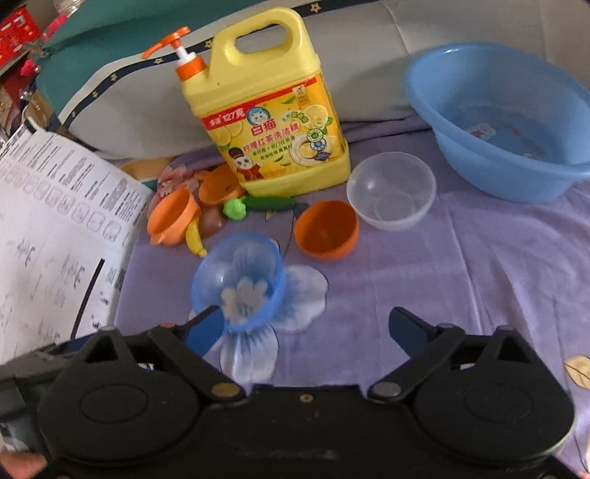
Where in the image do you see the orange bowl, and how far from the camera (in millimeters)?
(327, 229), 294 millimeters

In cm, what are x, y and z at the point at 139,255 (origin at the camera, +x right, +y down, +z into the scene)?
(-28.2, 1.9, 40.9)

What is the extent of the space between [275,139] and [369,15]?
23.7 centimetres

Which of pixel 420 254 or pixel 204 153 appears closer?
pixel 420 254

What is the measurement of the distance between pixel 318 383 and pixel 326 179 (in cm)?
23.5

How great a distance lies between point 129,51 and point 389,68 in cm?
44.4

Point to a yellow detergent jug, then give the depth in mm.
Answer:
(269, 121), 266 mm

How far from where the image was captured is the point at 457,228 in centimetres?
25.3

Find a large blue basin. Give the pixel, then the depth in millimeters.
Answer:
(505, 117), 298 millimeters

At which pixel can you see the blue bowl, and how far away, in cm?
[240, 275], 31.5 cm

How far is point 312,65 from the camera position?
225 millimetres

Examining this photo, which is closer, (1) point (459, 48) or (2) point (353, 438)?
(2) point (353, 438)

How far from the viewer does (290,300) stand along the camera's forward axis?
27.7cm

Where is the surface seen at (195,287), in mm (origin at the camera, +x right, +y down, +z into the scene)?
(-115, 45, 271)

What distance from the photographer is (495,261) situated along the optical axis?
0.721 ft

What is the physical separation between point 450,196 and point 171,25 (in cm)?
49.1

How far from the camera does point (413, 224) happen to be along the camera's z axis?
249 mm

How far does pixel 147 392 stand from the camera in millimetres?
49

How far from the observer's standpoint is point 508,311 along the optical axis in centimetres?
19.1

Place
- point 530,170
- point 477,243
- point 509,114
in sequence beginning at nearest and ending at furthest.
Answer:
point 530,170
point 477,243
point 509,114

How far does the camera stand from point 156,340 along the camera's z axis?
7.4 centimetres
